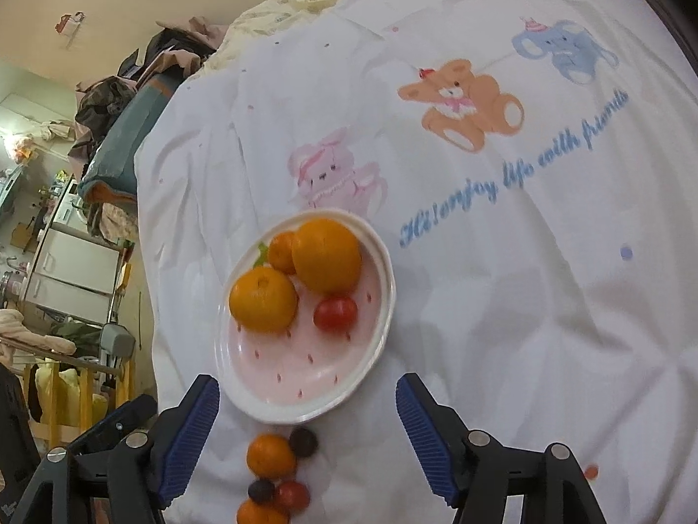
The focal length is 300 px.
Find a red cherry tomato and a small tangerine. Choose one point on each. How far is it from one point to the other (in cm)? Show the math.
Red cherry tomato: pixel (335, 314), depth ≈ 23.4 cm
Small tangerine: pixel (281, 252), depth ≈ 27.7 cm
Gap in the image plane ≈ 7.1 cm
Depth gap = 27.7 − 23.4 = 4.3 cm
Distance = √(gap in the image plane² + depth gap²) = √(7.1² + 4.3²) = 8.3 cm
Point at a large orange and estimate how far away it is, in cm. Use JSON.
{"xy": [327, 256], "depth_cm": 22.3}
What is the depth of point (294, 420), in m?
0.217
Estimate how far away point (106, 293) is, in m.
2.177
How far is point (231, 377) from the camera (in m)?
0.281
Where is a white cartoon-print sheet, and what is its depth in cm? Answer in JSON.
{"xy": [541, 318], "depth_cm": 15.1}
